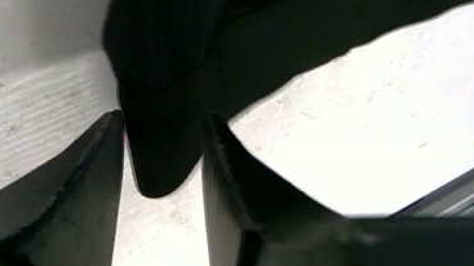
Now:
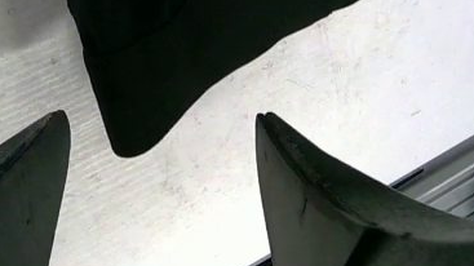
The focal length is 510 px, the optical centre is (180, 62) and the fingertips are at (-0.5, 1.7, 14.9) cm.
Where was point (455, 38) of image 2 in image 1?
[465, 73]
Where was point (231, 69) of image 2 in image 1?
[248, 103]
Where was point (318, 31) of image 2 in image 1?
[334, 67]
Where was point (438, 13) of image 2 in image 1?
[451, 49]
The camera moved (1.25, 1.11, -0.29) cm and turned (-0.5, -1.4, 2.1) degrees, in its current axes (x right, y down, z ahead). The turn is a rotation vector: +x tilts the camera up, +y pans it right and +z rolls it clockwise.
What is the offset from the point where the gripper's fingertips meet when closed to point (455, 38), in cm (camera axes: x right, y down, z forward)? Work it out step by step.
In image 1: (465, 73)
Lens distortion: small
Without the rotation = (465, 73) rotated by (0.5, 1.4, -2.1) degrees = (482, 58)
Disparity in x = 482 - 455 = 27 px
Pixels from centre = 482 - 180 = 302 px
Depth = (focal length * move right - pixels from centre * move ahead) / disparity = (510 * 1.25 - 302 * (-0.29)) / 27 = (637.5 - (-87.58)) / 27 = 725.08 / 27 = 26.9 cm
Right of the camera = (x - centre x) * depth / focal length = (455 - 180) * 26.9 / 510 = 14.5 cm
Down from the camera = (y - centre y) * depth / focal length = (38 - 62) * 26.9 / 510 = -1.3 cm
Offset = (right, down, depth) - fingertips = (14.5, -1.3, 26.9) - (-0.5, 1.7, 14.9) = (15.0, -3.0, 12.0) cm
Is that point where the fingertips would close? no
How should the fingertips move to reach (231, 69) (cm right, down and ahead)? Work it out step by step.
In image 1: (248, 103)
Lens distortion: small
Without the rotation = (248, 103) rotated by (0.5, 1.4, -2.1) degrees = (262, 96)
Disparity in x = 262 - 231 = 31 px
Pixels from centre = 262 - 180 = 82 px
Depth = (focal length * move right - pixels from centre * move ahead) / disparity = (510 * 1.25 - 82 * (-0.29)) / 31 = (637.5 - (-23.78)) / 31 = 661.28 / 31 = 21.3 cm
Right of the camera = (x - centre x) * depth / focal length = (231 - 180) * 21.3 / 510 = 2.1 cm
Down from the camera = (y - centre y) * depth / focal length = (69 - 62) * 21.3 / 510 = 0.3 cm
Offset = (right, down, depth) - fingertips = (2.1, 0.3, 21.3) - (-0.5, 1.7, 14.9) = (2.6, -1.4, 6.4) cm
Is that point where the fingertips would close? no
